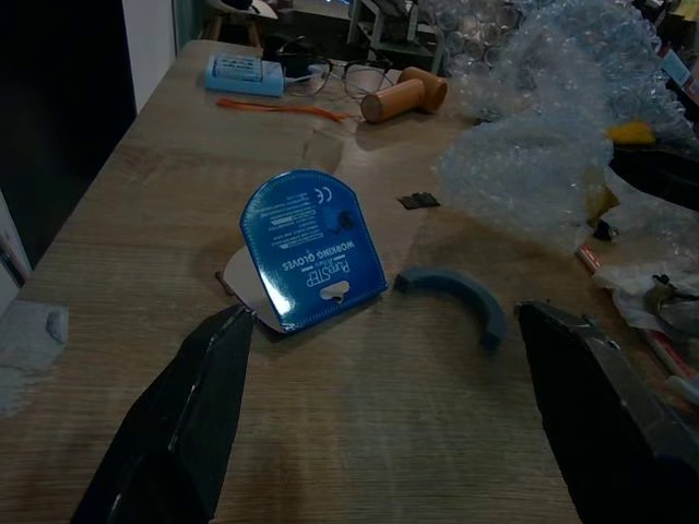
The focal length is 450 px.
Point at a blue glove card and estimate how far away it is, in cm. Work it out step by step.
Location: (311, 251)
Endpoints: (223, 282), (365, 220)
Apparent span = sqrt((365 - 223)^2 + (282 - 220)^2) = 155 px
Physical span: about 8.5 cm
Depth = focal length * physical span / apparent span = 450 * 8.5 / 155 = 24.7 cm
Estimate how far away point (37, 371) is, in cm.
18.3
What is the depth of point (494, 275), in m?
0.290
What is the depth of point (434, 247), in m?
0.304
